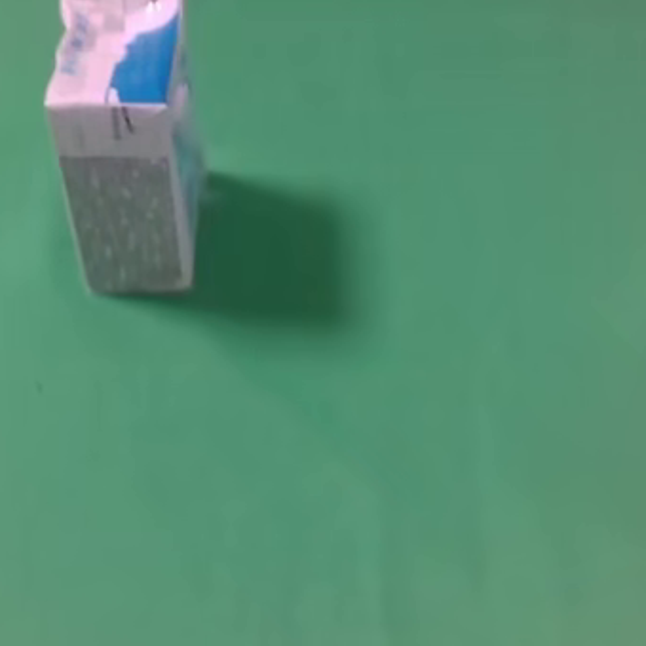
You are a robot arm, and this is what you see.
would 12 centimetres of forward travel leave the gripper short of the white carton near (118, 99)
yes
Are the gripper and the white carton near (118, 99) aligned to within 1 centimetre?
no
